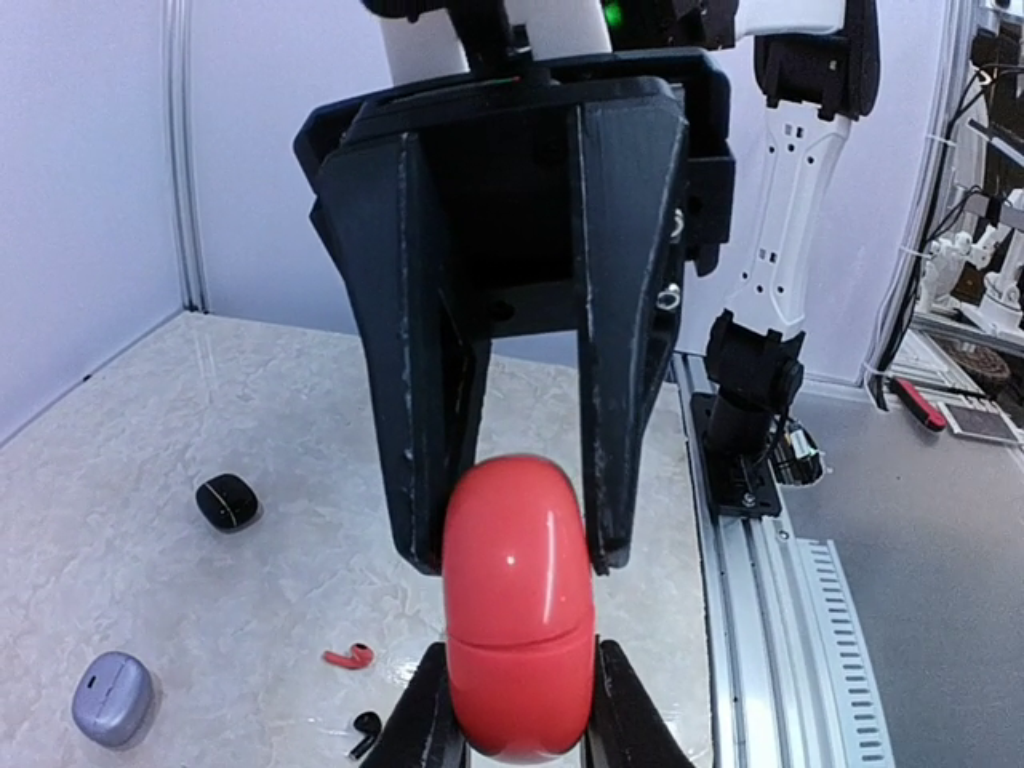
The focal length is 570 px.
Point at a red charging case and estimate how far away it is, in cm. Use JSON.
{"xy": [517, 560], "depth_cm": 7.0}
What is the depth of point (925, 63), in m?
0.48
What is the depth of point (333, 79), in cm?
62.8
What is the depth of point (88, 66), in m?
0.48
